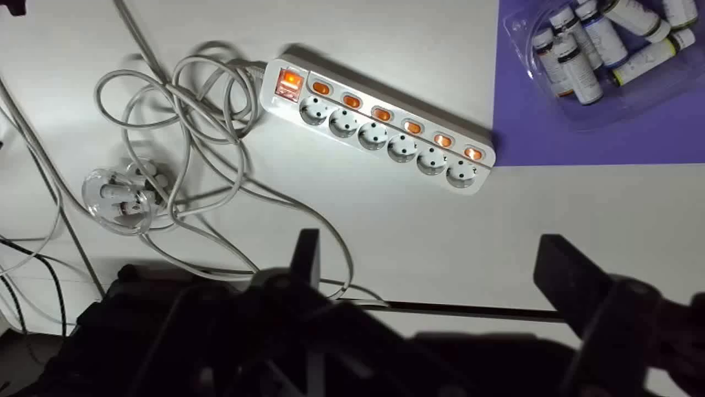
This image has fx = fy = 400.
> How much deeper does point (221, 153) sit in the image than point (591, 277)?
About 0.503 meters.
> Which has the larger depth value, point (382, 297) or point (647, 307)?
Point (382, 297).
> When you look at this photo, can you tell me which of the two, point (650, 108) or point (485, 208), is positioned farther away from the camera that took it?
Point (485, 208).
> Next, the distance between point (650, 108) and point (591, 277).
About 0.465 meters.
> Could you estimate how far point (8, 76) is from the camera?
About 0.643 meters.
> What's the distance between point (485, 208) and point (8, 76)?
About 0.770 meters.
